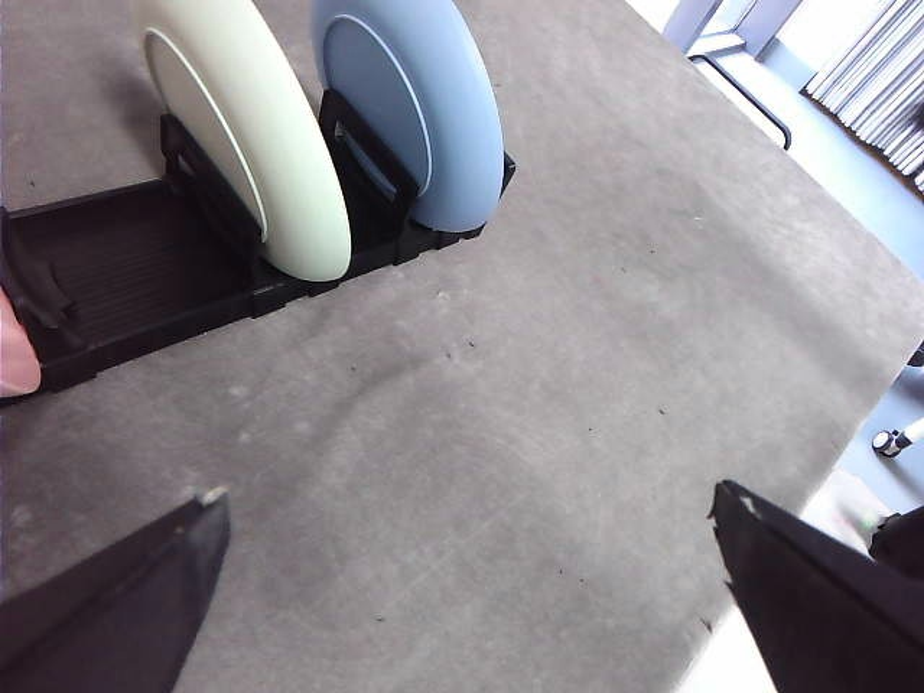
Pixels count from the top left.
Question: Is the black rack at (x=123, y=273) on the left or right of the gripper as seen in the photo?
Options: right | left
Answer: left

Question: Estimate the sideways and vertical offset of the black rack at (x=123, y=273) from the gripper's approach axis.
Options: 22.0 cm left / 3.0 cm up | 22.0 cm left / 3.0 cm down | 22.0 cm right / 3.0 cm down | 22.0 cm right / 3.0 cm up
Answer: 22.0 cm left / 3.0 cm down

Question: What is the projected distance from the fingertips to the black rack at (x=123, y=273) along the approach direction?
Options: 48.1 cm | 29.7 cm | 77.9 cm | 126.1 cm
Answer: 29.7 cm

